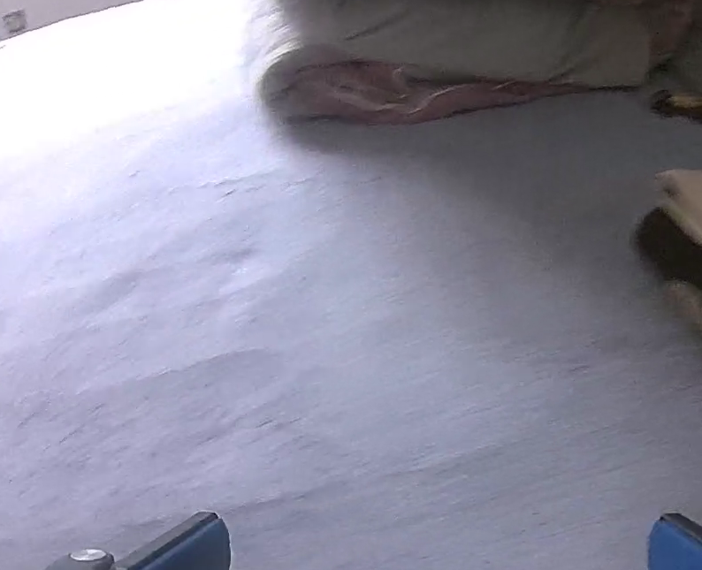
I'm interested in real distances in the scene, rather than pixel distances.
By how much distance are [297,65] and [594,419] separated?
494mm

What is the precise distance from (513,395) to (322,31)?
431 millimetres

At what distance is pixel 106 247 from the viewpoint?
0.551 metres

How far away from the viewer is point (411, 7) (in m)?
0.623

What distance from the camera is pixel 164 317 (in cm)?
46.3

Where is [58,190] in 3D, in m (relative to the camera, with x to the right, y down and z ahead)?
(-0.317, -0.107, 0.658)

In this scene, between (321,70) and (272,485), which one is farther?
(321,70)

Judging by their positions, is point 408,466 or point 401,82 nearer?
point 408,466

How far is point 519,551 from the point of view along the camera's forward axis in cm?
28.9

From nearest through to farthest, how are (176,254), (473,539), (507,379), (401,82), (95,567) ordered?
1. (95,567)
2. (473,539)
3. (507,379)
4. (176,254)
5. (401,82)

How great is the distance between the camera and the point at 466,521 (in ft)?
1.010

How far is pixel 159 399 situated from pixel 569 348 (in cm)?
26.0

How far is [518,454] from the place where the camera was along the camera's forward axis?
1.102 ft

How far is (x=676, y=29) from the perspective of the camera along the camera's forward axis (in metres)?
0.691

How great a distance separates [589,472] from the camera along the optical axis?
320mm

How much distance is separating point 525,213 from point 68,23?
129.6 cm

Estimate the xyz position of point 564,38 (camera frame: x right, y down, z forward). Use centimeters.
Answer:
(22.9, -28.2, 67.4)

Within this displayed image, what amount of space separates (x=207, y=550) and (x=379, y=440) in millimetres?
246

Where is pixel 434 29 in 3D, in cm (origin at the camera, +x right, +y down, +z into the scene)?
(7.9, -26.4, 63.8)

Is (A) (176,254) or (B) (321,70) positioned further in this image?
(B) (321,70)

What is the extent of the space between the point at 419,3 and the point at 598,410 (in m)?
0.455

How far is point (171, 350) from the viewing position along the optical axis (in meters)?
0.436

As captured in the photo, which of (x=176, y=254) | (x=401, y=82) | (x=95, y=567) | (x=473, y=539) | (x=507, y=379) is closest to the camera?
(x=95, y=567)
